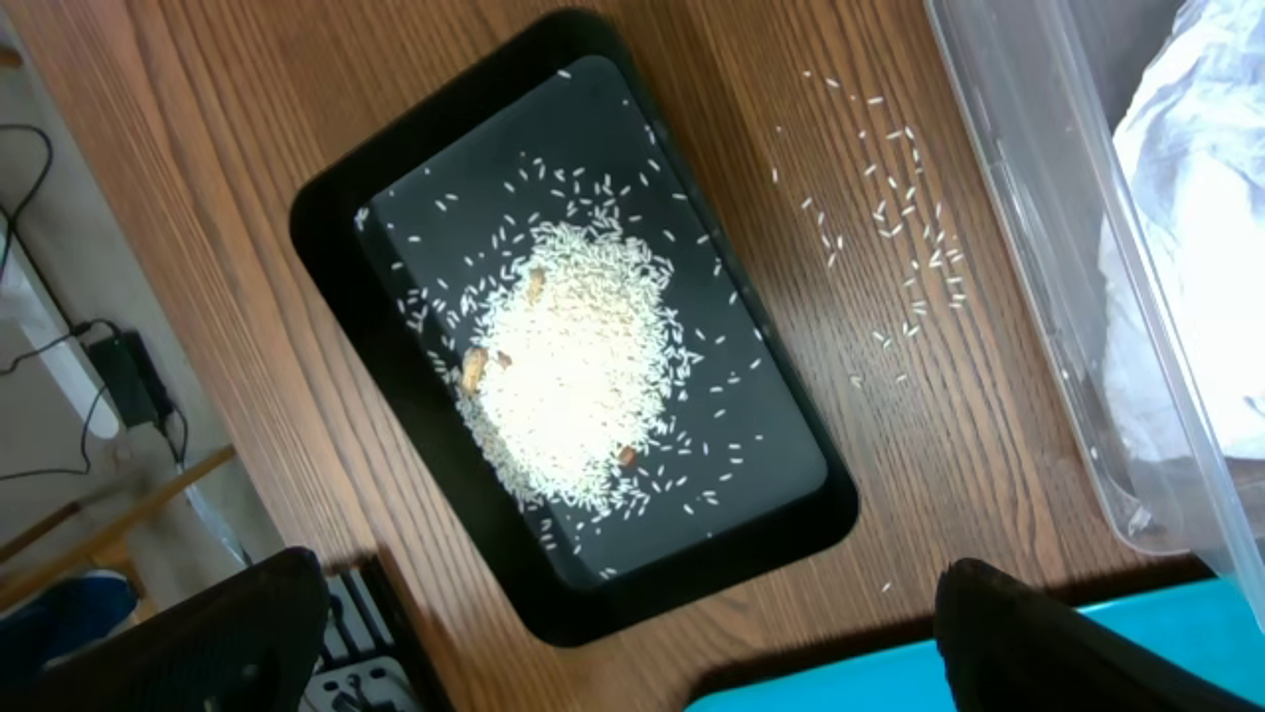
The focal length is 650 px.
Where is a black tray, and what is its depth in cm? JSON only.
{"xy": [546, 111], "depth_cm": 31.7}
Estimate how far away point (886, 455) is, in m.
0.327
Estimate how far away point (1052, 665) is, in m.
0.070
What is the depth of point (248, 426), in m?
0.391
